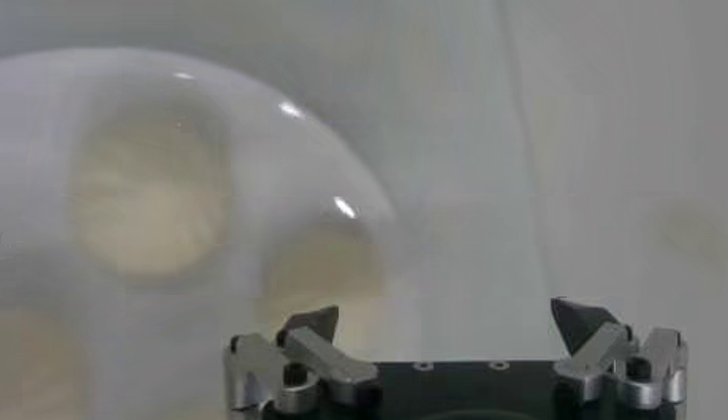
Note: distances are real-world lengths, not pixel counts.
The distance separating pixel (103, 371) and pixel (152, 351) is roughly 2.3 centimetres.
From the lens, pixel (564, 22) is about 46.5 centimetres away.
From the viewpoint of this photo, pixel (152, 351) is 28.8 centimetres away.
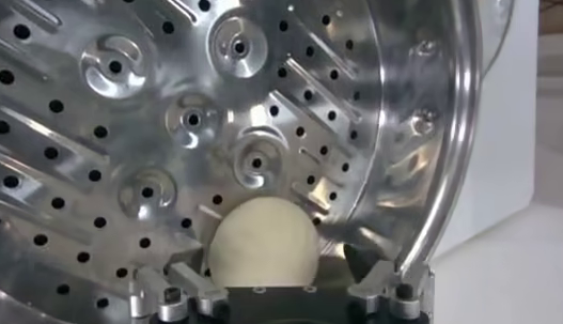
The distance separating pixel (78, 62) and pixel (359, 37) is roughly 17.9 centimetres.
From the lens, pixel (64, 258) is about 19.5 centimetres away.
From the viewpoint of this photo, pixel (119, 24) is 18.3 centimetres away.
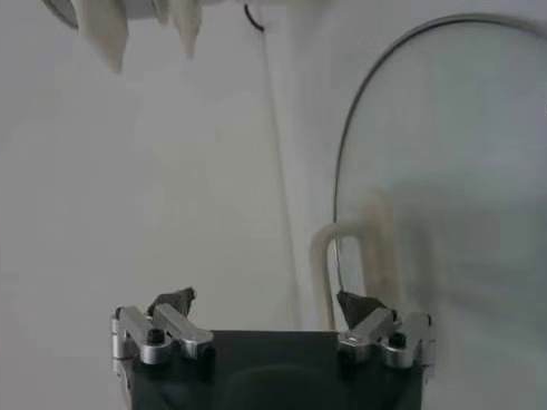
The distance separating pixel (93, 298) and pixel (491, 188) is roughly 54.7 centimetres.
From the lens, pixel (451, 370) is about 22.4 centimetres away.
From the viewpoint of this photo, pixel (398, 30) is 23.0 centimetres away.
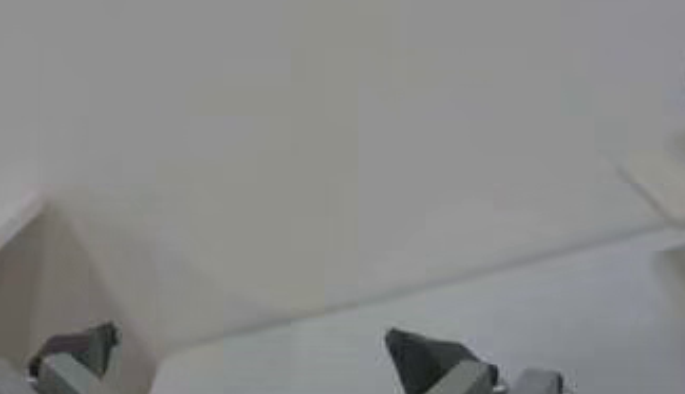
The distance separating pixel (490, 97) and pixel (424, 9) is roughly 9.9 centimetres.
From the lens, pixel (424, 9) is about 62.2 centimetres away.
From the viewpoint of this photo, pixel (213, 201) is 66.9 centimetres away.
